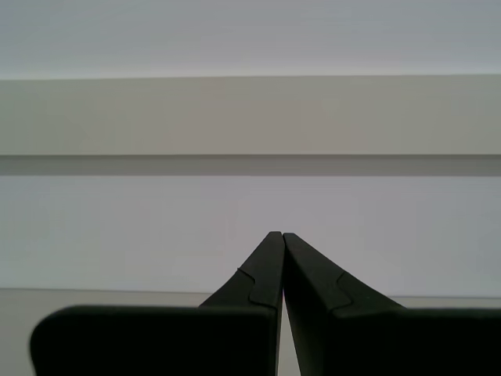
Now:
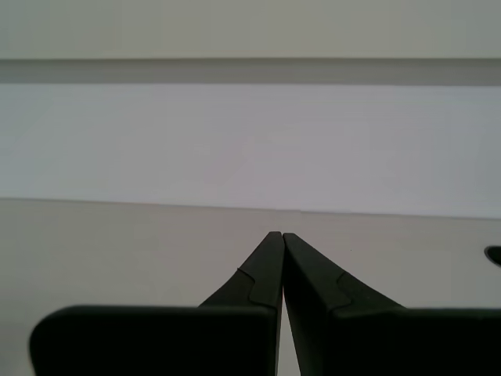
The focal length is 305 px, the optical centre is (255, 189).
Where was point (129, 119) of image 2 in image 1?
[114, 206]
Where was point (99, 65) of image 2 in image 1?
[90, 158]
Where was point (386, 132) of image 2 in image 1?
[359, 215]
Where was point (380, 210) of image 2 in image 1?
hidden
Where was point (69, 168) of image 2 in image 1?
[48, 255]
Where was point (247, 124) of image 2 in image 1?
[229, 210]
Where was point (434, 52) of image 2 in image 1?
[392, 147]
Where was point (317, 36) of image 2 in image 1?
[289, 134]
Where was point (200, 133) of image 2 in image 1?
[183, 219]
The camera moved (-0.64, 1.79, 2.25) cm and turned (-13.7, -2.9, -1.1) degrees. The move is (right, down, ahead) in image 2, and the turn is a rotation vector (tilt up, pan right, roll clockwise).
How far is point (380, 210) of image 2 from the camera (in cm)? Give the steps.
In image 1: hidden, so can't triangulate
Depth by eye ≈ 60.0 cm
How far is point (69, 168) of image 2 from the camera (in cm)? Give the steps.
In image 1: (48, 255)
Lens distortion: small
With the camera's turn undone = (48, 255) rotated by (13.7, 2.9, 1.1) degrees = (73, 177)
Disparity in y = 177 − 168 = 9 px, too small to triangulate
Depth by eye ≈ 61.6 cm
